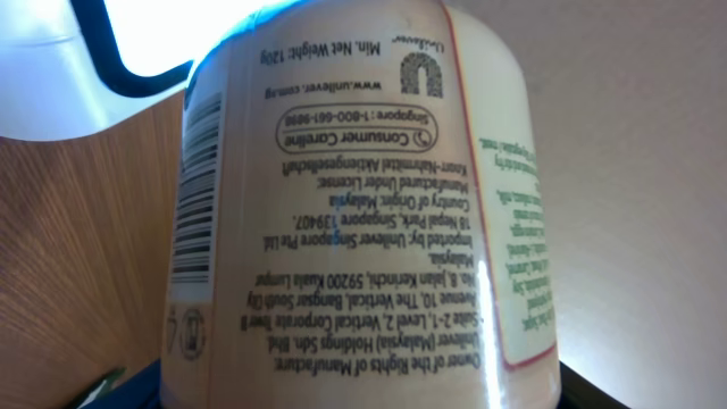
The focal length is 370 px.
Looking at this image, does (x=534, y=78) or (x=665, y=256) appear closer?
(x=534, y=78)

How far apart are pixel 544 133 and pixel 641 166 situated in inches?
2.38

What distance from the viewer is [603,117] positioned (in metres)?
0.200

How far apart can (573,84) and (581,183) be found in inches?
3.04

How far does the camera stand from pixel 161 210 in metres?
0.352

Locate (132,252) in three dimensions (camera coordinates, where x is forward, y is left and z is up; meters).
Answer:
(0.329, 0.205, -0.044)

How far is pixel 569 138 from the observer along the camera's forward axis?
217 millimetres

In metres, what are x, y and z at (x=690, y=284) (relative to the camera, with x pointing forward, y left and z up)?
(0.283, -0.257, -0.063)

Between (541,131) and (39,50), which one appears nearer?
(39,50)

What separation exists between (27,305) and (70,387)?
0.585 feet

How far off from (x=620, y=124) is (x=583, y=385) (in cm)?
19.0

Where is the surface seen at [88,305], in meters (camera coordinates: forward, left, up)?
(0.290, 0.216, -0.080)

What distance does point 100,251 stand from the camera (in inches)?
10.62

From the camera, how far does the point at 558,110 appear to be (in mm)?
205

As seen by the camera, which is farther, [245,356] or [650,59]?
[650,59]

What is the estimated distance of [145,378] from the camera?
0.063m

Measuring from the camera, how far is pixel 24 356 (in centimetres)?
23.7

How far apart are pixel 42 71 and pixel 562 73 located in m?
0.209

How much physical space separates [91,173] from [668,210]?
36.0cm

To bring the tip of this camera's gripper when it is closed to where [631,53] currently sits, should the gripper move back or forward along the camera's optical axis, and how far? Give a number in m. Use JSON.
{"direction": "forward", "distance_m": 0.077}

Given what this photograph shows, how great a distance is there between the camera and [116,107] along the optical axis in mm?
98

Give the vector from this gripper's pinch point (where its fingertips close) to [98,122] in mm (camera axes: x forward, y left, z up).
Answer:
(2, 69, 57)

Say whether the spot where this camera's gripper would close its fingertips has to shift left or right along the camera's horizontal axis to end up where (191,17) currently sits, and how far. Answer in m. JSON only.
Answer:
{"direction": "left", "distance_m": 0.045}

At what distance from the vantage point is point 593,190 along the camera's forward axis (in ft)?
0.793

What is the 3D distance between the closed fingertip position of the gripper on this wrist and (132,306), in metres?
0.399

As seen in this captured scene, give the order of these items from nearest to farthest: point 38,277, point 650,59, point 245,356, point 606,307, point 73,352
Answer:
point 245,356 < point 650,59 < point 38,277 < point 73,352 < point 606,307

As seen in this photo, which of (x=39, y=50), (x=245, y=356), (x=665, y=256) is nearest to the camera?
(x=245, y=356)
